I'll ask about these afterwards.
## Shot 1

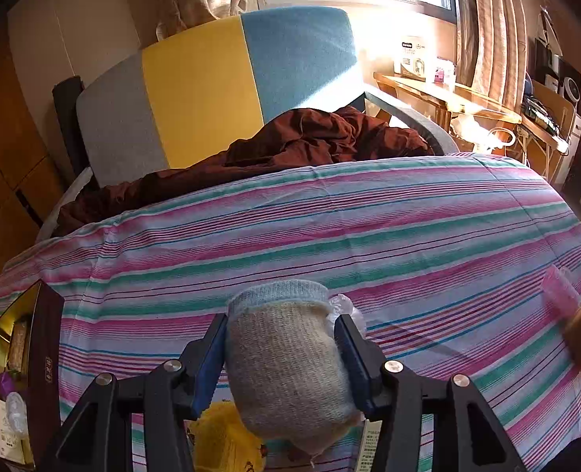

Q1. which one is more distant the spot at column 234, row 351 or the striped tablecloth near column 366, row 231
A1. striped tablecloth near column 366, row 231

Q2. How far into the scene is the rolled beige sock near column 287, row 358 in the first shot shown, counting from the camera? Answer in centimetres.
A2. 8.5

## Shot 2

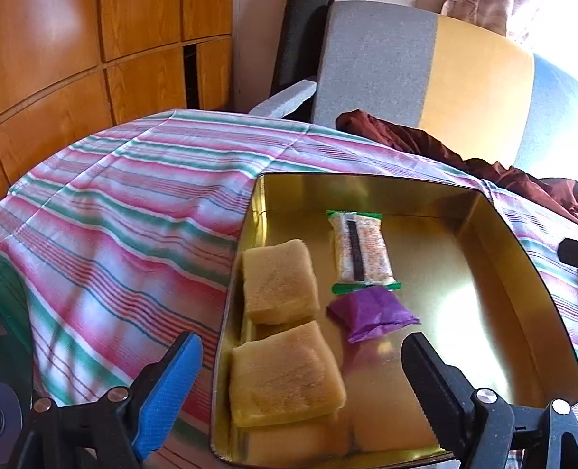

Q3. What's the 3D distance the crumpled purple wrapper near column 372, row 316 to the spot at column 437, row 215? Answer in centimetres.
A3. 20.7

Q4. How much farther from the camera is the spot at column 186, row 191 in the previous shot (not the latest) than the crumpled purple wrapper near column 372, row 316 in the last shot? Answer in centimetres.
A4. 17.0

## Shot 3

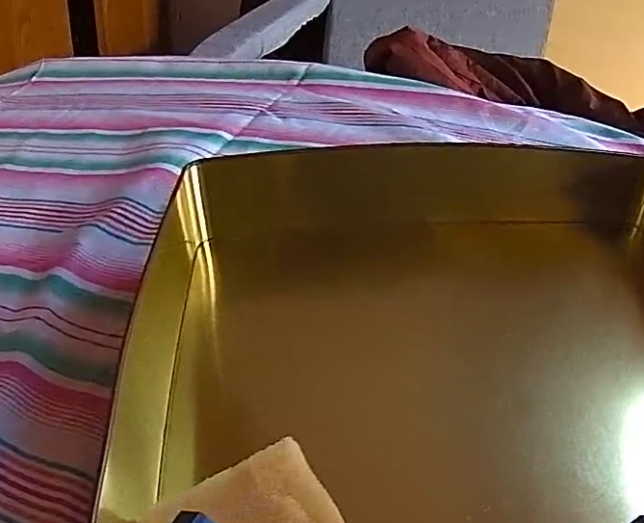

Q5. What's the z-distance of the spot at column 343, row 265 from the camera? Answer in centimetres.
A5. 31.1

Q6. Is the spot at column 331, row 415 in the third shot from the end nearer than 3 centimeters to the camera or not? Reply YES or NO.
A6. NO

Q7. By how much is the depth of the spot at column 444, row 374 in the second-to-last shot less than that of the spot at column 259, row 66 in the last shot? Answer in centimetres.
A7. 48.0

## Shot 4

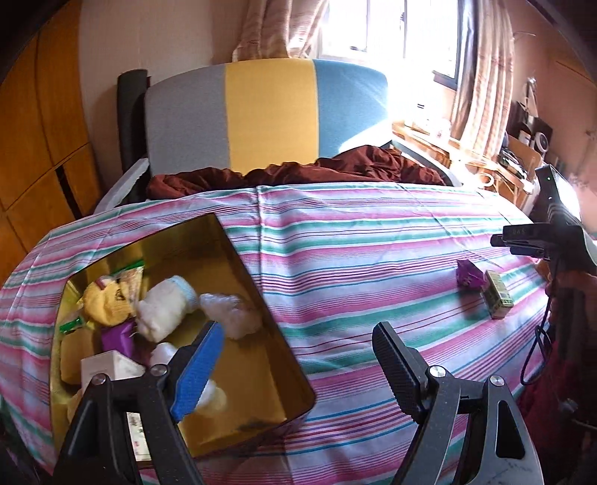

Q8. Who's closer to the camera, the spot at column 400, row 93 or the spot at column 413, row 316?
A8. spot at column 413, row 316

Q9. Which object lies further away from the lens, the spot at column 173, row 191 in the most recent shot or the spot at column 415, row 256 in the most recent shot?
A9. spot at column 173, row 191 in the most recent shot

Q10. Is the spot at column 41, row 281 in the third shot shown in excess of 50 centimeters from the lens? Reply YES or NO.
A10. NO

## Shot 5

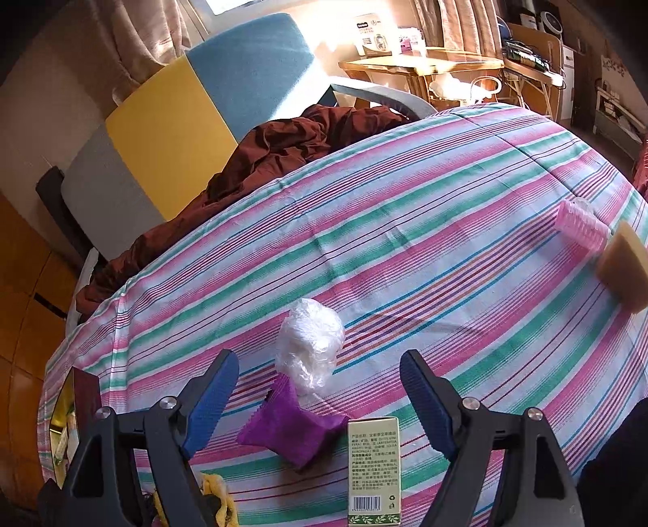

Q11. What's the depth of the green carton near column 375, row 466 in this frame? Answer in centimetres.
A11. 10.7

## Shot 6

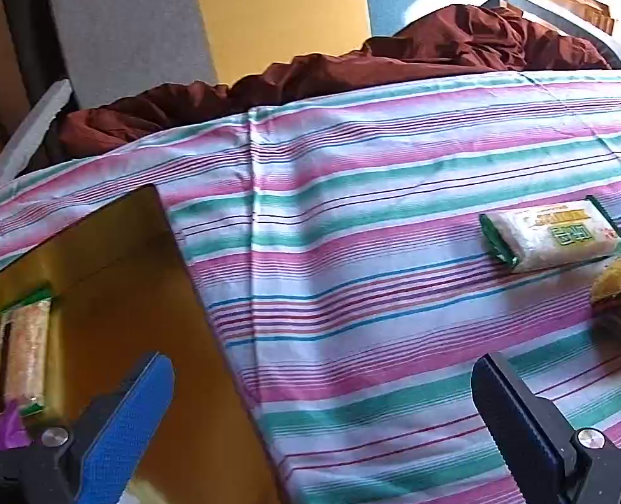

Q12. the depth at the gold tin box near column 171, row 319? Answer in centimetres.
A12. 24.9

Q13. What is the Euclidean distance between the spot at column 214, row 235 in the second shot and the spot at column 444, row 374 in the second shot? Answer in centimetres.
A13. 27.0

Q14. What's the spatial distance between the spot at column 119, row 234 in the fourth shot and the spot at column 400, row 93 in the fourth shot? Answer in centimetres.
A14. 153.0

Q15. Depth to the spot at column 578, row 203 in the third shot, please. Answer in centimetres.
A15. 32.9

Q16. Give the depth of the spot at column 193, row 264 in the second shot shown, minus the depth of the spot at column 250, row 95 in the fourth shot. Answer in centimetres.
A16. -45.4

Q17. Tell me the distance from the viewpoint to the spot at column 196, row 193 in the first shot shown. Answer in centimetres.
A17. 35.6

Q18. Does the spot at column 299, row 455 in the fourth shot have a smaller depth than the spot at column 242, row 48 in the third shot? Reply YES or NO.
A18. YES

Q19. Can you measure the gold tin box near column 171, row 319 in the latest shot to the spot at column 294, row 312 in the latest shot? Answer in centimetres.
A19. 8.4

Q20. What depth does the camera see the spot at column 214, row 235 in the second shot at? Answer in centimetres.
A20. 30.7

